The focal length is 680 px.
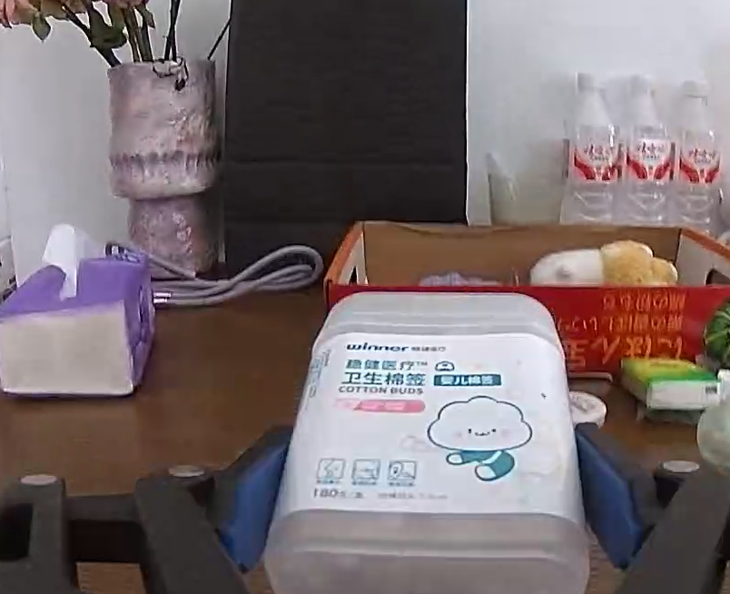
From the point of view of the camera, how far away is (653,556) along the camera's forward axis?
0.237ft

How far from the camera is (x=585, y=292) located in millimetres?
424

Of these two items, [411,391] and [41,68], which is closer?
[411,391]

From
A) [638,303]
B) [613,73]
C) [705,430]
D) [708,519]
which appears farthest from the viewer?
[613,73]

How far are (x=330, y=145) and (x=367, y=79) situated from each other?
77 millimetres

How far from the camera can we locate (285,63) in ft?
2.198

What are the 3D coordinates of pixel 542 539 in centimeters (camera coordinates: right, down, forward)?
(2.9, 4.2, 10.8)

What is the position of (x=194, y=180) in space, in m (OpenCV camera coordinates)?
(-0.187, -0.125, 0.717)

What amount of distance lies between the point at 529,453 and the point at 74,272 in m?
0.378

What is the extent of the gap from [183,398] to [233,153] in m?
0.338

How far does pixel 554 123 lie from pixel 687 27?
20.9cm

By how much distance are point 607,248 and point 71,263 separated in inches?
18.03

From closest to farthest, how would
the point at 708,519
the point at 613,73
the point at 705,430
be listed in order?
1. the point at 708,519
2. the point at 705,430
3. the point at 613,73

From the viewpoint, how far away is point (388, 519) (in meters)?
0.113

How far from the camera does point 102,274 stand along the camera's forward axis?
46.4 cm

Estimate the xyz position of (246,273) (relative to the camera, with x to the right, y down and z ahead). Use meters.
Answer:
(-0.118, -0.022, 0.666)

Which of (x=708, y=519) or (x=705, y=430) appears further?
(x=705, y=430)

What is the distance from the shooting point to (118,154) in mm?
708

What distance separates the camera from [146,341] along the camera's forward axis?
0.500 meters

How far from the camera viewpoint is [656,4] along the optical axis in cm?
70.1

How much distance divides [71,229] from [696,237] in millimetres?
545

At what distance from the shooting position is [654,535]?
0.254ft

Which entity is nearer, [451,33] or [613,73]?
[451,33]
